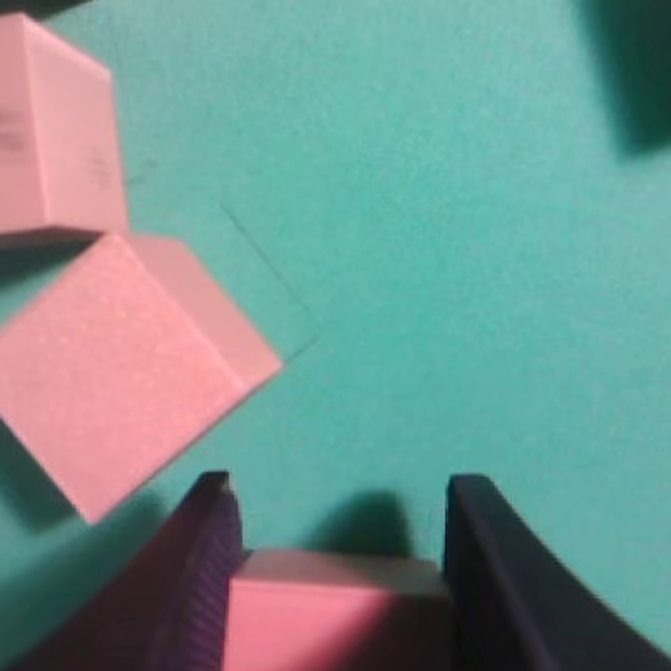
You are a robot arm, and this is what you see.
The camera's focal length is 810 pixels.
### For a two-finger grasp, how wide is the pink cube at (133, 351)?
1.5 inches

